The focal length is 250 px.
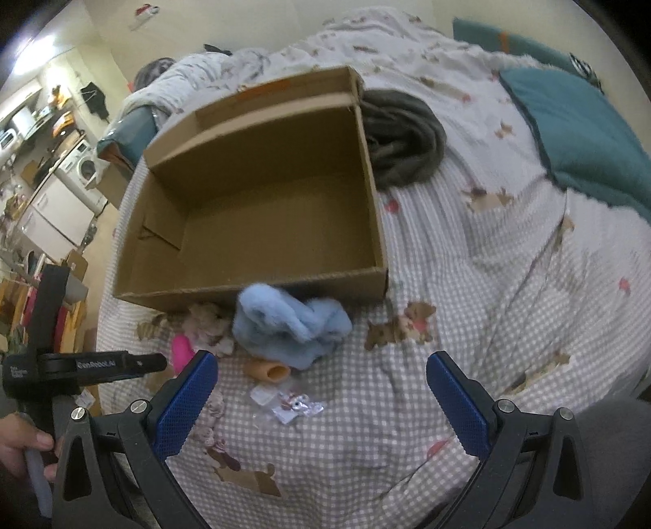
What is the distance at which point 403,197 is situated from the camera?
0.288 metres

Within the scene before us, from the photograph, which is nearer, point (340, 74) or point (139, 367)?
point (139, 367)

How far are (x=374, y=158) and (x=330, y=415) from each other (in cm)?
29.3

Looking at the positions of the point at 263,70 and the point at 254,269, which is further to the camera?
the point at 263,70

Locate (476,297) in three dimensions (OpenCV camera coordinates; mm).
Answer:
(148, 15, 210)

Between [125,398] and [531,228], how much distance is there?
1.774ft

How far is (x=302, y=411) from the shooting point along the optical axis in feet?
0.608

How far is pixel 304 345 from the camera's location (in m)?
0.193

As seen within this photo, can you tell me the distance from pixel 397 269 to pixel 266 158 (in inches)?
7.98

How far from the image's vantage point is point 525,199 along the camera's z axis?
230 millimetres

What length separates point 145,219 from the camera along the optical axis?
255 mm

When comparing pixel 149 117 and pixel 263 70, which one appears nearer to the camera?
pixel 149 117

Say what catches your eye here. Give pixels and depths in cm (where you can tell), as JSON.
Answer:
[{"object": "pink plastic cup", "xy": [181, 350], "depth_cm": 21.6}, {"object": "dark grey blanket", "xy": [403, 138], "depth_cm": 28.2}, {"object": "open cardboard box", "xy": [276, 228], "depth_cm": 29.8}, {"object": "orange tube", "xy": [270, 371], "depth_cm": 19.0}, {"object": "fluffy light-blue cloth", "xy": [293, 329], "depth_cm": 16.4}, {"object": "teal pillow", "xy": [578, 134]}]

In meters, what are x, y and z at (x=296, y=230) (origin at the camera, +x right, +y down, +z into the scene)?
(-0.032, -0.061, 0.290)

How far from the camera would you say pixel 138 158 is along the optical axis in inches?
17.75

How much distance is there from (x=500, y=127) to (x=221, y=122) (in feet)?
1.677

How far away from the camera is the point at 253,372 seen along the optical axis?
0.651 ft

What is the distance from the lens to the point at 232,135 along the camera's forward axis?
23.3 centimetres
